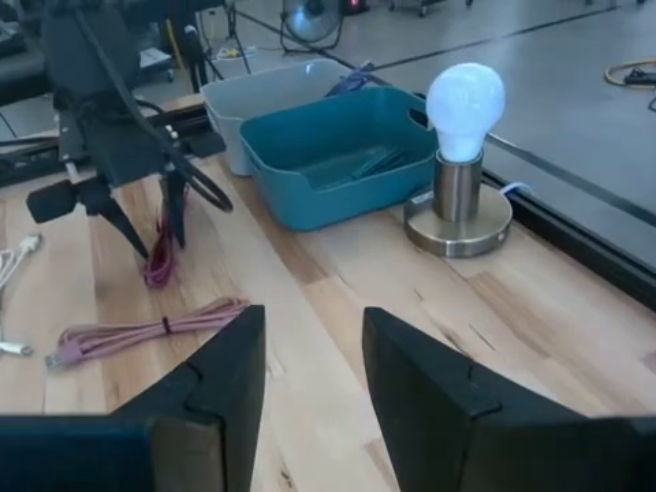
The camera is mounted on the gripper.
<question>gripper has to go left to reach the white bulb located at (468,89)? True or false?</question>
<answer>false</answer>
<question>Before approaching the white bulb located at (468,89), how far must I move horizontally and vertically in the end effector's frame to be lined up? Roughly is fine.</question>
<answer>The sideways and vertical offset from the gripper's axis to the white bulb located at (468,89) is 14 centimetres to the right and 5 centimetres up.</answer>
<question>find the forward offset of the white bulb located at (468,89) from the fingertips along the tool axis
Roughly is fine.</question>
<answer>The approach-axis offset between the TCP and the white bulb located at (468,89) is 26 centimetres.</answer>
